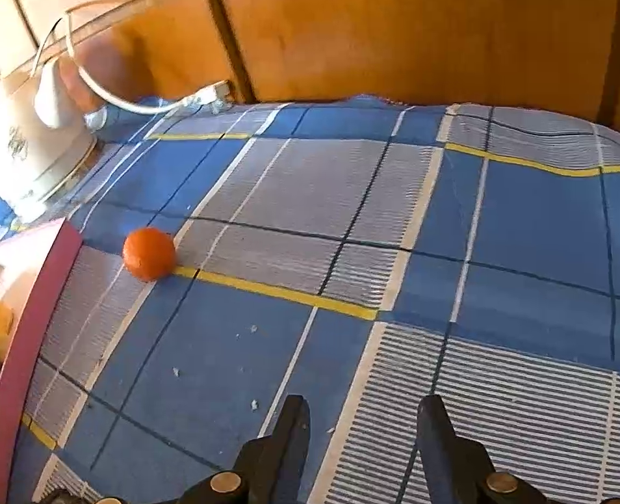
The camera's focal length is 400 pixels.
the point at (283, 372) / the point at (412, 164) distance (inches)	7
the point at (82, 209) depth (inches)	15
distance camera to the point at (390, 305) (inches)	9
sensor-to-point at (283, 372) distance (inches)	8
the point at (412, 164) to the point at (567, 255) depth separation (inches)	3
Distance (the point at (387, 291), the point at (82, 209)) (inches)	13
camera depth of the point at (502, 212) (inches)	10
